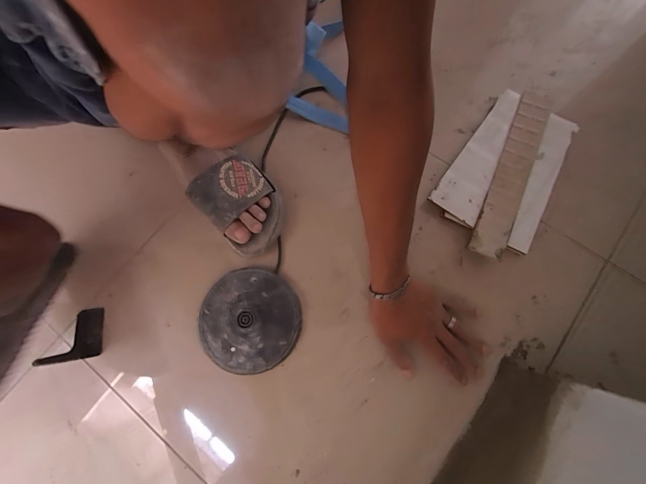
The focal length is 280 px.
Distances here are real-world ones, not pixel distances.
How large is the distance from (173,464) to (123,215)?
16.02 inches

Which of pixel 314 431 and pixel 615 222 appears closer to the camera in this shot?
pixel 314 431

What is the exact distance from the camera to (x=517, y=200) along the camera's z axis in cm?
42.8

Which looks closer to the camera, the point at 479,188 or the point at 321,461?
the point at 321,461

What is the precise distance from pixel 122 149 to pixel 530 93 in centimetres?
73.0

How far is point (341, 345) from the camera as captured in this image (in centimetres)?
42.6

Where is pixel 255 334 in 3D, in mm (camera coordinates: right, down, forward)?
(-98, 135, 415)

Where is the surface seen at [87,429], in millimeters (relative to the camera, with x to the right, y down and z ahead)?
(-335, 268, 405)

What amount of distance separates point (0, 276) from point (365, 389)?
45.8cm

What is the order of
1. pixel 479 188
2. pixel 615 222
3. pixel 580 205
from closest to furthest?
pixel 479 188 < pixel 615 222 < pixel 580 205

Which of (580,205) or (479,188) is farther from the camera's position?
(580,205)

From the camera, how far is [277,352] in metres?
0.41

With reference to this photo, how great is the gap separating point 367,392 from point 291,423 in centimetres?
11.5

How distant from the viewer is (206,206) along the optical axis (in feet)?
1.38

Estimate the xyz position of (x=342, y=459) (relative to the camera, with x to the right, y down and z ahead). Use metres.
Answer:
(0.026, 0.294, 0.384)

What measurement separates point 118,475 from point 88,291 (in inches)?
10.71

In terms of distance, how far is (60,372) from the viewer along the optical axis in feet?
1.37

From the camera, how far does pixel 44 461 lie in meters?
0.40

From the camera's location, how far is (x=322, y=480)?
1.243 ft

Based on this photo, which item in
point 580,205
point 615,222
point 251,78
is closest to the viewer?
point 251,78

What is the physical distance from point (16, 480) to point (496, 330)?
0.70 meters

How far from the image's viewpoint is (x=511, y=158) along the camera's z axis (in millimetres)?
446

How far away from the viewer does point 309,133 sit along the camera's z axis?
51.5cm
